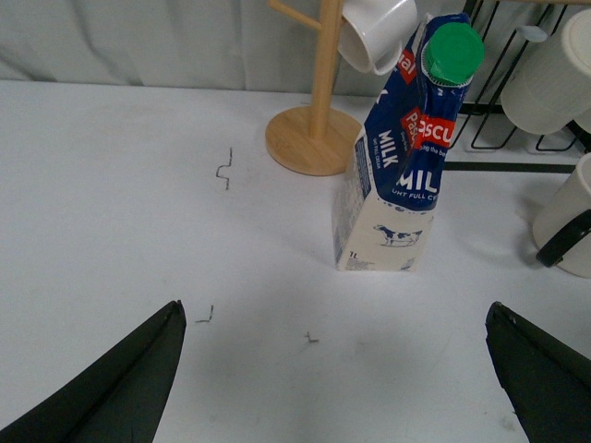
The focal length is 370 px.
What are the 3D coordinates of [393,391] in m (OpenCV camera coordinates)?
(0.074, 0.124, 0.276)

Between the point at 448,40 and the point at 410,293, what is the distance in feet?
0.689

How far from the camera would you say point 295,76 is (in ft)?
1.623

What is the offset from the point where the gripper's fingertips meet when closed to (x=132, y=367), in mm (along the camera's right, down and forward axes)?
(-42, 7, -28)

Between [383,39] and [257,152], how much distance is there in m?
0.183

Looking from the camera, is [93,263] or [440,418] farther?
[93,263]

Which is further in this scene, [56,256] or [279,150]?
[279,150]

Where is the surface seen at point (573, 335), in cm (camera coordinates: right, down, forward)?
(23.9, 9.3, 31.3)

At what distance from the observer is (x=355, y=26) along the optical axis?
337 millimetres

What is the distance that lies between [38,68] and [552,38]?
1.991 ft

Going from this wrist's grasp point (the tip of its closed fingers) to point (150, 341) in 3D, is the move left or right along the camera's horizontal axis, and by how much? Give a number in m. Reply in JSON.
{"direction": "left", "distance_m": 0.041}

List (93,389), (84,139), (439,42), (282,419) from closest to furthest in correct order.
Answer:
(93,389)
(439,42)
(282,419)
(84,139)

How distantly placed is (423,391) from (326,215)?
18.5cm

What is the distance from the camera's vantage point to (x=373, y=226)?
0.895 feet

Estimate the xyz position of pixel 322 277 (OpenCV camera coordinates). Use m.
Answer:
(0.025, 0.046, 0.337)

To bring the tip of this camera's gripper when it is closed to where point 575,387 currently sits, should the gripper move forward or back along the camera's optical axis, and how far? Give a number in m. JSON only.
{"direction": "back", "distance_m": 0.030}

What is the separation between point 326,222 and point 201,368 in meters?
0.181

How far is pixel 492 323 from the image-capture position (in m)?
0.097

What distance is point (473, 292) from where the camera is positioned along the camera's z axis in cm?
33.5

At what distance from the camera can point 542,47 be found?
0.344m

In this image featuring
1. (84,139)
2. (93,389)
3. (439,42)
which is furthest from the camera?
(84,139)

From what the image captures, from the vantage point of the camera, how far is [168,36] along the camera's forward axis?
0.444 metres

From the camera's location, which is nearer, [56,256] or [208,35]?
[56,256]

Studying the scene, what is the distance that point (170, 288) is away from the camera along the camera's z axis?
1.053 feet

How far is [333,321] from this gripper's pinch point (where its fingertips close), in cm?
21.7

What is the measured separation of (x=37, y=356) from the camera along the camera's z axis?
0.277m

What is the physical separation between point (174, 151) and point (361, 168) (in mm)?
249
